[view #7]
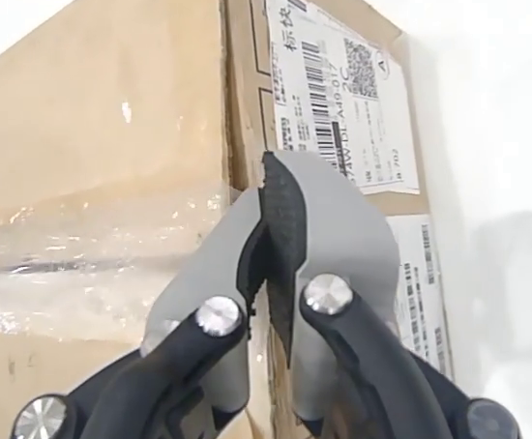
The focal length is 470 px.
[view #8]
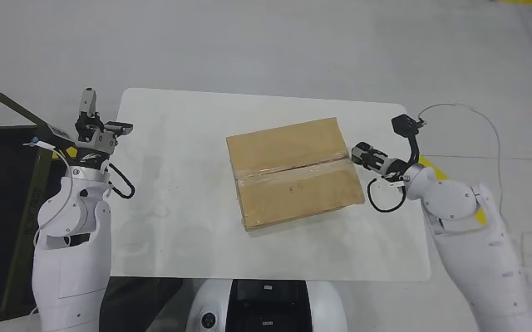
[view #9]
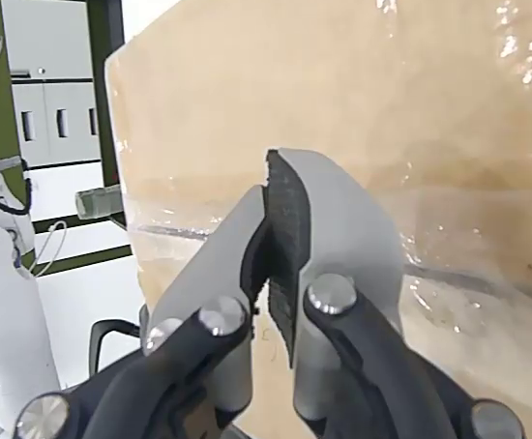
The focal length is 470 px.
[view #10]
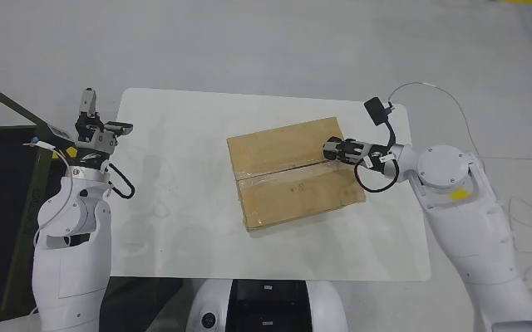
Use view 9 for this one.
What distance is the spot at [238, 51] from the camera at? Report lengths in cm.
19.1 cm
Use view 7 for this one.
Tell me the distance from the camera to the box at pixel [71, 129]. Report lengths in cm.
19.9 cm
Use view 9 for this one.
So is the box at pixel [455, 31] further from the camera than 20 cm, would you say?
no
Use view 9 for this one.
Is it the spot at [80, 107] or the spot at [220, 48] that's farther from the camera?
the spot at [80, 107]
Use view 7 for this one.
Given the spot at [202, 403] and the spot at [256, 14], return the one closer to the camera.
the spot at [202, 403]
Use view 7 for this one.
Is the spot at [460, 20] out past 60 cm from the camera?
no
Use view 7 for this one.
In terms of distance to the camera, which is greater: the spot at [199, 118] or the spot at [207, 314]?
the spot at [199, 118]
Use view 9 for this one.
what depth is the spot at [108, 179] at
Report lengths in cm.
132.6 cm
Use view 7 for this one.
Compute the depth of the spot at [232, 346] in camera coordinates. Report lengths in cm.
8.4 cm
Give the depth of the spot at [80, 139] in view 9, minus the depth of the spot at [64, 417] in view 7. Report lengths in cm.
181.2 cm
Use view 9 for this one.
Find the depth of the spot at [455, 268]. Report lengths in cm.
12.9 cm
